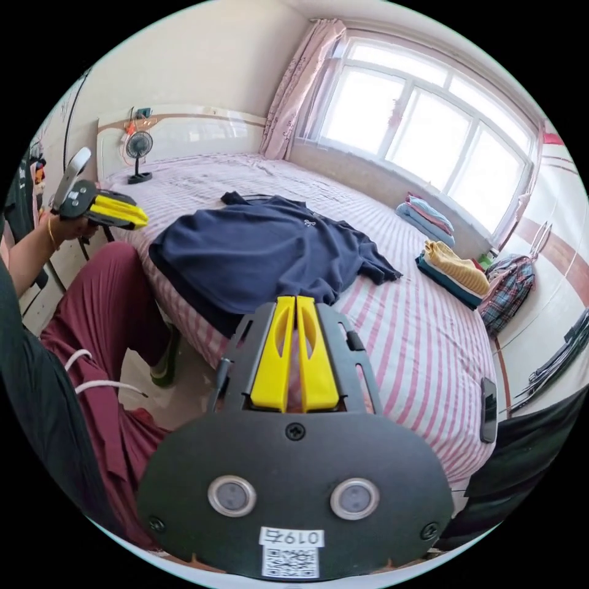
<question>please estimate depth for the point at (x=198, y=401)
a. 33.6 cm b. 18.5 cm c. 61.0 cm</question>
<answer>c</answer>
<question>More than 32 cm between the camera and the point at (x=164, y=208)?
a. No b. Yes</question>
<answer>b</answer>
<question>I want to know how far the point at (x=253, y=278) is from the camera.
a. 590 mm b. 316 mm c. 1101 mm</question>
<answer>b</answer>
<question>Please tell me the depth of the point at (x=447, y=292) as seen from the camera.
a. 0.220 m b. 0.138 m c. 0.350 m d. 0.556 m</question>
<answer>d</answer>
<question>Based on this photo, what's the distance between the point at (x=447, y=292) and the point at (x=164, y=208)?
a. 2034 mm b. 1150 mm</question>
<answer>b</answer>
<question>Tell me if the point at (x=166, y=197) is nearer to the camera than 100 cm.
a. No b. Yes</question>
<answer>b</answer>
